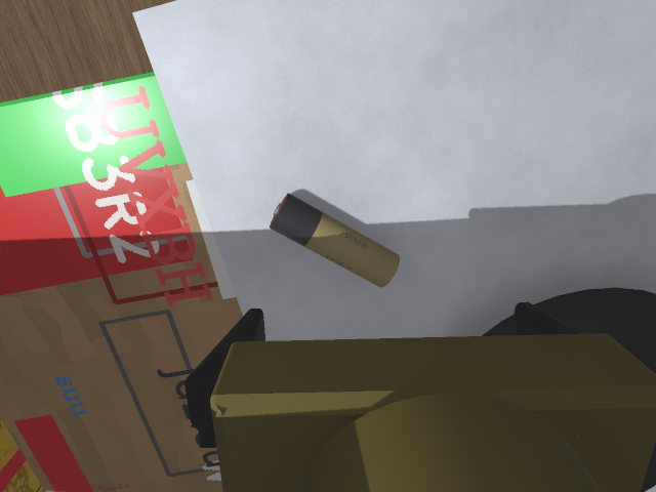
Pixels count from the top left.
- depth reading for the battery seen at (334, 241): 21.6 cm
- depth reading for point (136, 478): 30.0 cm
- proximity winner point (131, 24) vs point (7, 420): point (7, 420)
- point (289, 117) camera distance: 21.3 cm
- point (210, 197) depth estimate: 22.7 cm
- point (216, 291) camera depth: 24.8 cm
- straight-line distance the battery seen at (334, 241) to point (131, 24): 101.2 cm
